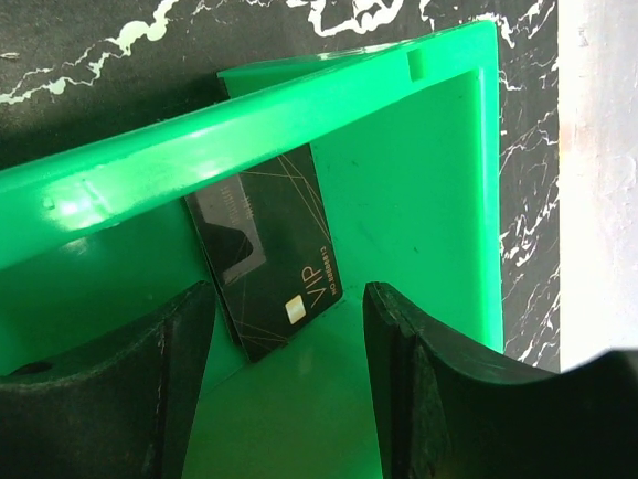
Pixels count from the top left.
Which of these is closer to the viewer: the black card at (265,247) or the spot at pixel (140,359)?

The spot at pixel (140,359), by the look of it.

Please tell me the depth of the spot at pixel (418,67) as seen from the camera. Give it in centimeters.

I'd say 9.4 centimeters.

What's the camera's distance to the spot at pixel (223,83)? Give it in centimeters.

Maybe 14.4 centimeters.

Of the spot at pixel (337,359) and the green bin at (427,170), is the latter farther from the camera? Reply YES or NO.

NO

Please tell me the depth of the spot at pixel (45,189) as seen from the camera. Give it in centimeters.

5.6 centimeters.

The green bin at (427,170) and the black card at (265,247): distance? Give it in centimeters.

Best guess: 6.9 centimeters.

